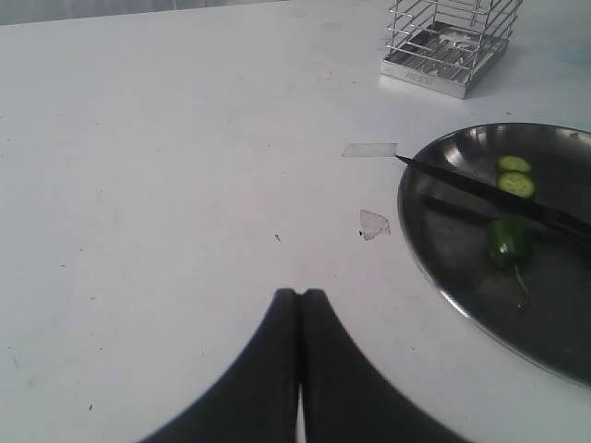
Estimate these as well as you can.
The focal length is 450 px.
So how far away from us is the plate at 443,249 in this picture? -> 0.306 m
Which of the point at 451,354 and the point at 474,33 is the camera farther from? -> The point at 474,33
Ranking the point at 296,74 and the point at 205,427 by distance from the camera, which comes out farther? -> The point at 296,74
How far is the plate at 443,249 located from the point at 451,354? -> 0.079 m
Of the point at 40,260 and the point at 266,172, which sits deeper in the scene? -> The point at 266,172
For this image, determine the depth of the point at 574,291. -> 0.281 m
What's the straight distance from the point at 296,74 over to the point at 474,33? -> 0.230 m
